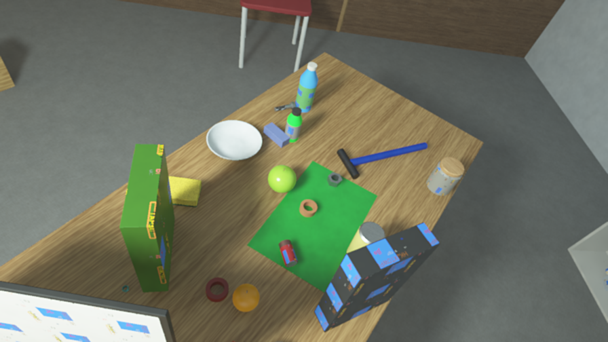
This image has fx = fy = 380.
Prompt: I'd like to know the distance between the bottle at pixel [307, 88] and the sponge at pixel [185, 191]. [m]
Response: 0.53

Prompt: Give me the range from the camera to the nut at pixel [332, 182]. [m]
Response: 1.13

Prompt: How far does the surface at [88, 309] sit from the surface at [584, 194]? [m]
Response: 2.83

